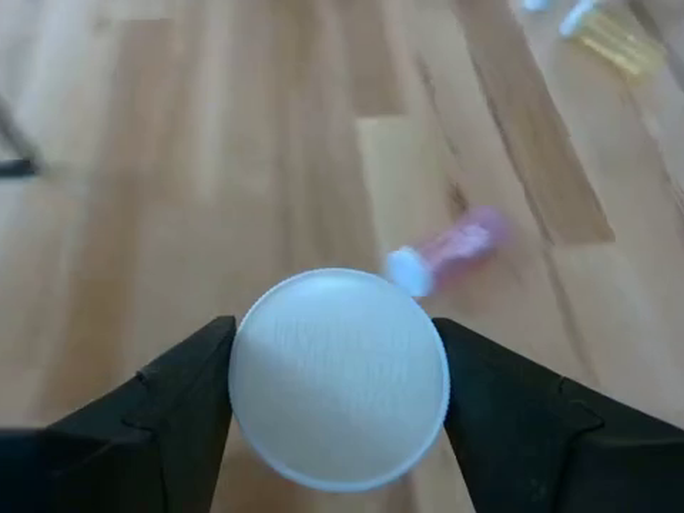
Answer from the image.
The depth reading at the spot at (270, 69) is 32.5 cm.
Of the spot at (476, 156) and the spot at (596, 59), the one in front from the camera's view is the spot at (476, 156).
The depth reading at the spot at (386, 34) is 34.8 cm.
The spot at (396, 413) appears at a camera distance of 9.2 cm.
